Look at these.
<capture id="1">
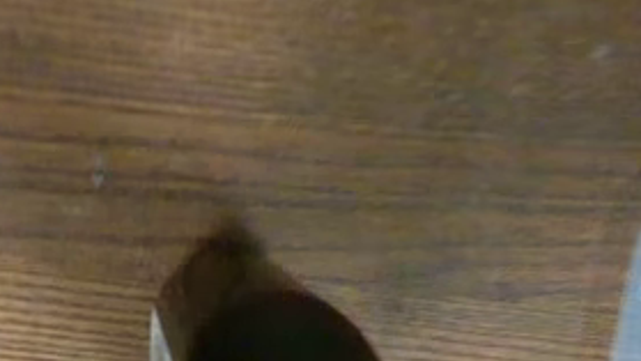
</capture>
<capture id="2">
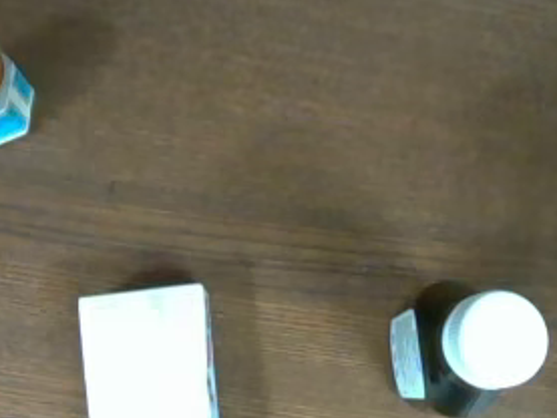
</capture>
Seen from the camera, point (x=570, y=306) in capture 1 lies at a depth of 18.8 cm.
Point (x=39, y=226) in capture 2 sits 31.9 cm from the camera.
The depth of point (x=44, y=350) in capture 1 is 15.4 cm.
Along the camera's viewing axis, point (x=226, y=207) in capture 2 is 32.1 cm out.
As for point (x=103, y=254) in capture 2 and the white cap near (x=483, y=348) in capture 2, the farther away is point (x=103, y=254) in capture 2.
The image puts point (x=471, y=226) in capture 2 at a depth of 31.9 cm.
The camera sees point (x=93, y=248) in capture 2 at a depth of 31.6 cm.
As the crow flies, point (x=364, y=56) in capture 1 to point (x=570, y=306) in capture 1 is 7.9 cm.
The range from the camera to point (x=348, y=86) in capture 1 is 17.0 cm.
